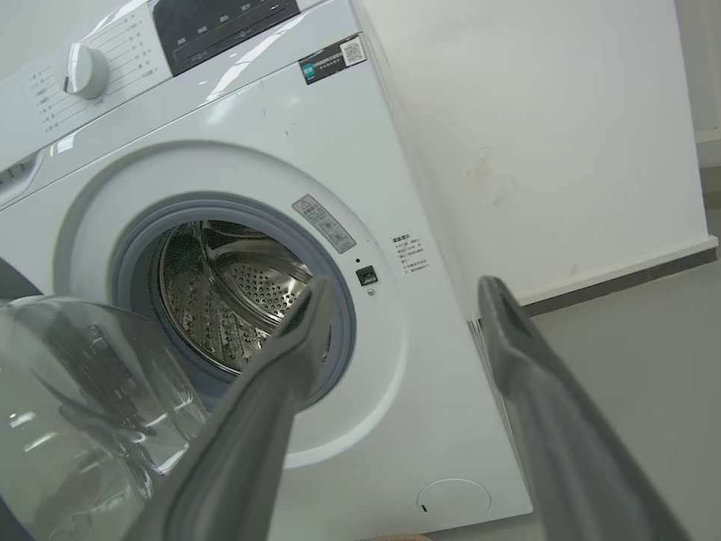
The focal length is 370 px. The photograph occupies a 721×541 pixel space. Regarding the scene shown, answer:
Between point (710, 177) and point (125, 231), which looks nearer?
point (125, 231)

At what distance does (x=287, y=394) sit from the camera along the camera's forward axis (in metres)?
0.082

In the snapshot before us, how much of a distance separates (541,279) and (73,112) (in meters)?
1.024

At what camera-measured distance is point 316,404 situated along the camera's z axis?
0.557 meters

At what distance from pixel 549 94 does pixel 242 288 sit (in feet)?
2.852

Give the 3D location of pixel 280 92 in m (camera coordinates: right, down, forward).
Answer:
(-0.083, -0.186, 0.391)

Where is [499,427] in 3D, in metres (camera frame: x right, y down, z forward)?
(0.195, 0.222, 0.507)

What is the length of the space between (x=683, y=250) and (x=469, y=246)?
0.575 meters

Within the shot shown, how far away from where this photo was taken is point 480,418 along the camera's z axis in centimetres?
50.5

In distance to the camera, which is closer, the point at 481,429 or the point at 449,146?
the point at 481,429

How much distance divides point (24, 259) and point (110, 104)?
25.8cm

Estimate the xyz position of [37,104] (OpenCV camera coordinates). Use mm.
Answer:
(-377, -194, 451)

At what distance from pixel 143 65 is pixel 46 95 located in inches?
5.29

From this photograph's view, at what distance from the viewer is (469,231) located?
0.981 meters

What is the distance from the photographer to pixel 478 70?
833 millimetres

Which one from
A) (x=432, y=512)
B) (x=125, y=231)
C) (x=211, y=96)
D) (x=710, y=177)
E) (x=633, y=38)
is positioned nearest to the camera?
(x=211, y=96)

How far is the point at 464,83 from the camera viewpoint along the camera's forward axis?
84.8 cm

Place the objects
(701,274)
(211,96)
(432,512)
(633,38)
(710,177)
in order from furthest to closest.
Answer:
(710,177) > (701,274) > (633,38) > (432,512) > (211,96)

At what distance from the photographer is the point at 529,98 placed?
837 millimetres

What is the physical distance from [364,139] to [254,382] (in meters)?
0.352

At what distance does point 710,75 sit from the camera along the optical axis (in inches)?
38.40

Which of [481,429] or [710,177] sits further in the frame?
[710,177]

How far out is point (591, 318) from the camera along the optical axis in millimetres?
936
